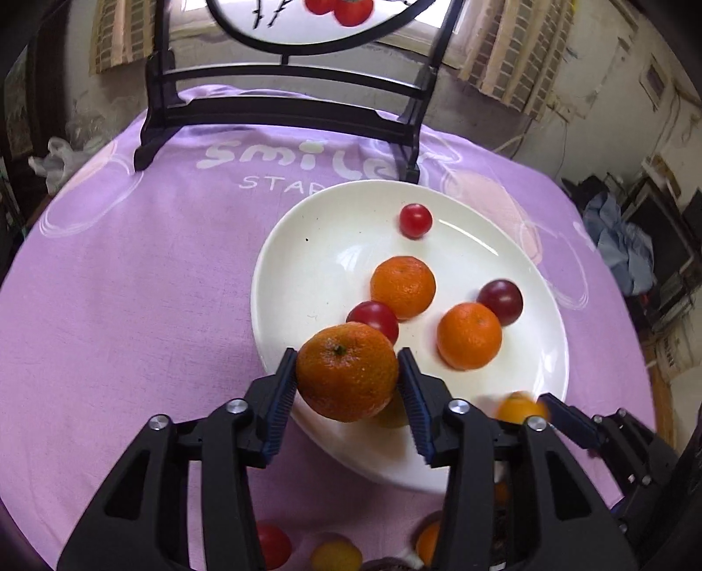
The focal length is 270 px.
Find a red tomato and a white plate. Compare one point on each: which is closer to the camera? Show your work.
Red tomato: at (415, 217), depth ~ 22.6 cm
White plate: at (320, 256), depth ~ 20.5 cm
Depths: 20.5 < 22.6
Closer to the camera: white plate
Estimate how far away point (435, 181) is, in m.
0.318
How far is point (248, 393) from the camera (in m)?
0.087
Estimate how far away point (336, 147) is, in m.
0.311
